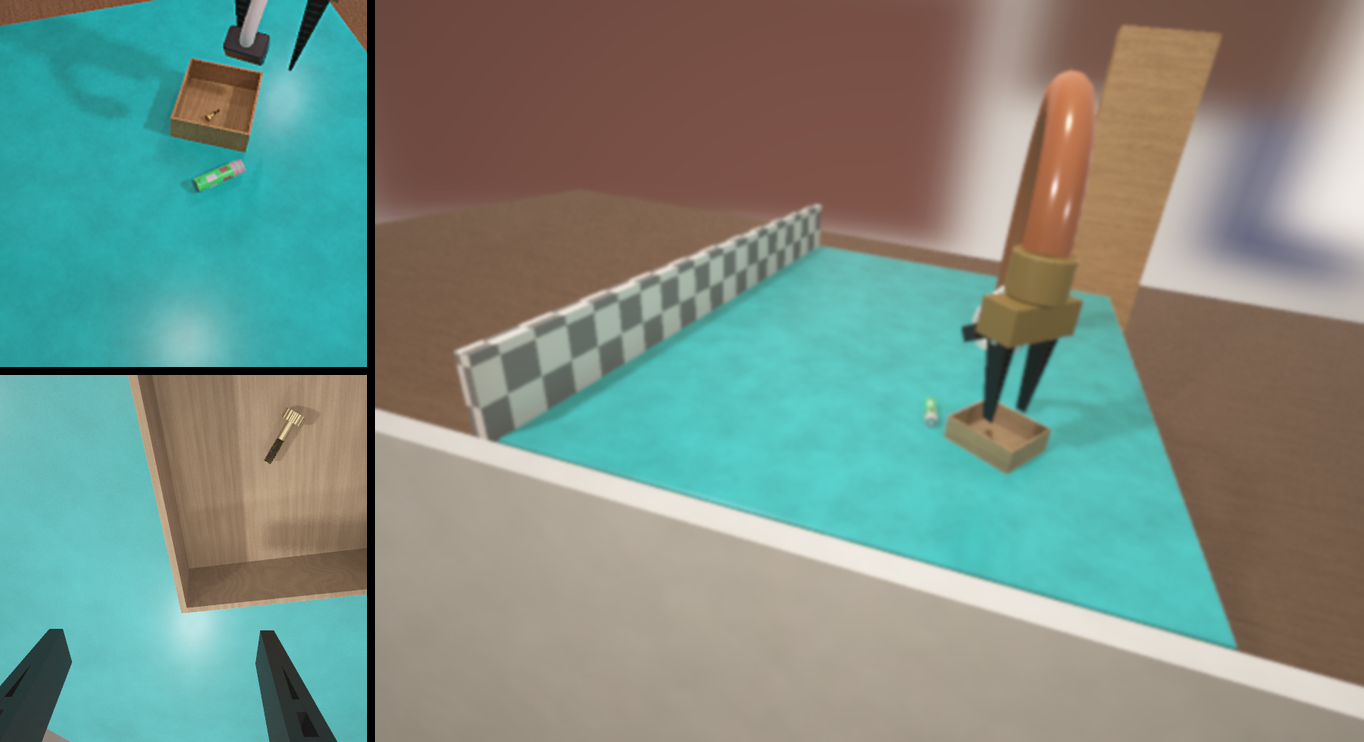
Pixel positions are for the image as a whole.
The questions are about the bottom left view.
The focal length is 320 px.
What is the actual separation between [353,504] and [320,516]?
0.02 m

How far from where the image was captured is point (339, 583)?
146mm

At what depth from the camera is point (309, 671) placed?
0.22m

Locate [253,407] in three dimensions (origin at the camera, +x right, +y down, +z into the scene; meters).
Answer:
(0.030, -0.064, 0.135)

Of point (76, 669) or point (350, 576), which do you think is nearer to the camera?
point (350, 576)

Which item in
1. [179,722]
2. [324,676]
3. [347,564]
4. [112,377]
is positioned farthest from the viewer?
[179,722]

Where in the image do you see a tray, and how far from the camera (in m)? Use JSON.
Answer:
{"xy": [296, 504], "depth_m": 0.156}

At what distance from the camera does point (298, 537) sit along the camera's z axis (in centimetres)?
16.5

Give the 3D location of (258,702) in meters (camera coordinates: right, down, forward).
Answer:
(0.056, 0.108, 0.241)

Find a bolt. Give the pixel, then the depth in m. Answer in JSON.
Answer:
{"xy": [284, 431], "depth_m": 0.133}

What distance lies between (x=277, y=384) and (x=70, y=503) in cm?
11.0

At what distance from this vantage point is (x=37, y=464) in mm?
156

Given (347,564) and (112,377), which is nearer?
(112,377)

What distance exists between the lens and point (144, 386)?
0.365 ft

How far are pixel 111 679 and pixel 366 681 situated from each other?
0.592 feet

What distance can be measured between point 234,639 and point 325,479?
113 millimetres

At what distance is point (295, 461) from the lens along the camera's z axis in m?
0.14

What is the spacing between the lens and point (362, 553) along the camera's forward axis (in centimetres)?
16.3

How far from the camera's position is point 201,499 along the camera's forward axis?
6.19 inches
